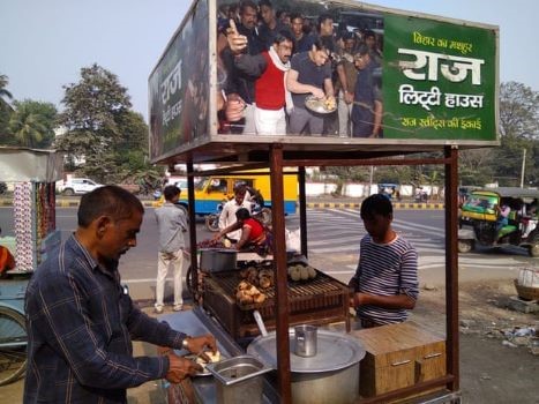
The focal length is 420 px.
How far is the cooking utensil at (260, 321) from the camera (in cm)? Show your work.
Endpoints: (255, 309), (265, 336)
Physical span ≈ 15.6 cm
Span in pixels = √((265 - 255)² + (336 - 309)²) = 29 px
Distance = focal length × physical span / span in pixels = 420 × 15.6 / 29 = 225.9 cm
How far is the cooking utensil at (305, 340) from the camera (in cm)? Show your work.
Endpoints: (305, 324), (305, 357)
Physical span ≈ 15.7 cm
Span in pixels = 357 - 324 = 33 px
Distance = focal length × physical span / span in pixels = 420 × 15.7 / 33 = 199.8 cm
